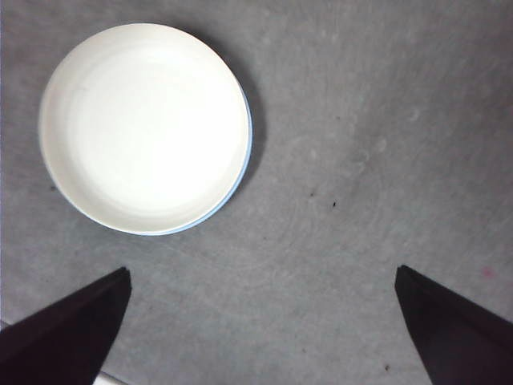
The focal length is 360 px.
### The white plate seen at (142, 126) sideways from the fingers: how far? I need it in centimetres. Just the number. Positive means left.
12.4

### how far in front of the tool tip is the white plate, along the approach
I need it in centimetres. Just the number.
26.7

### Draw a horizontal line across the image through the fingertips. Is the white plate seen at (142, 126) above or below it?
above

